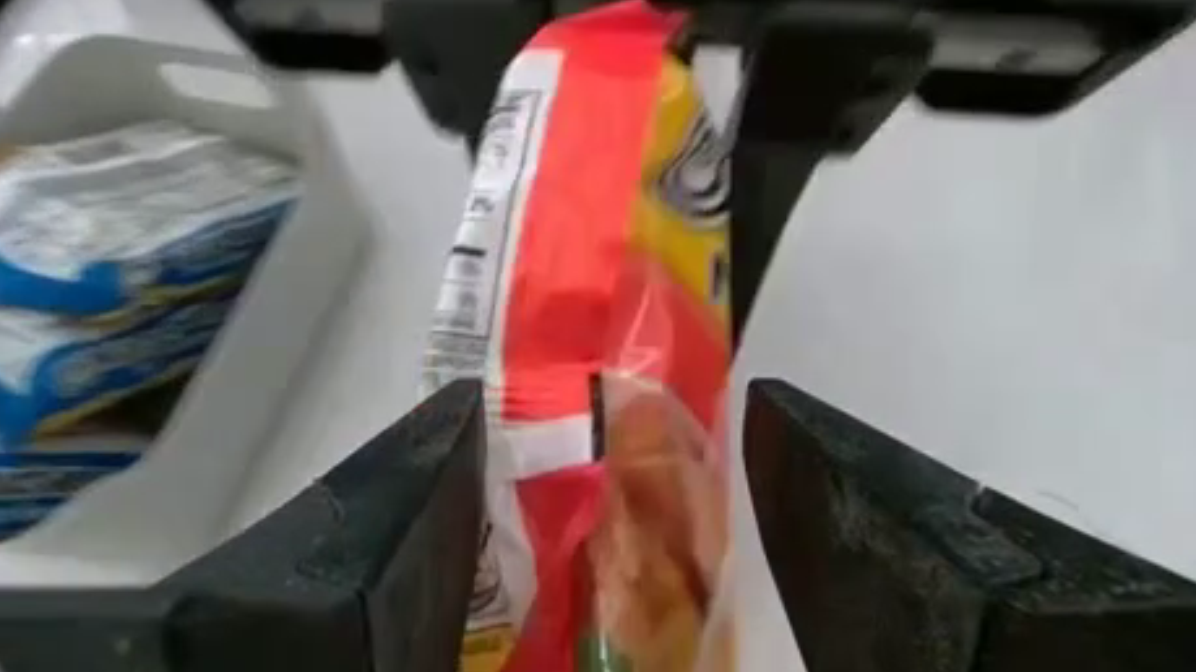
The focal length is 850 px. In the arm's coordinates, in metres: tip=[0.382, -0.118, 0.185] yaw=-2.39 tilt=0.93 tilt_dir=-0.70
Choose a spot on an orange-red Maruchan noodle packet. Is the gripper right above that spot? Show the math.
Orange-red Maruchan noodle packet: pixel (584, 274)
Spot straight below the gripper: (621, 428)
Gap right in the picture ~ -0.003 m
Gap up in the picture ~ 0.018 m
Picture right, in the arm's axes = (cos(yaw), sin(yaw)) = (cos(-2.39), sin(-2.39)) = (-0.731, -0.683)
Picture up, in the arm's axes = (-sin(yaw), cos(yaw)) = (0.683, -0.731)
Move = gap right * picture right + gap up * picture up = -0.003 * (-0.731, -0.683) + 0.018 * (0.683, -0.731) = (0.014, -0.011) m
New position = tip + move = (0.382, -0.118) + (0.014, -0.011) = (0.396, -0.129) m
Distance to move = sqrt(0.014**2 + (-0.011)**2) = 0.018 m
Lined up (within 0.02 m)? 0.018 < 0.02, so yes
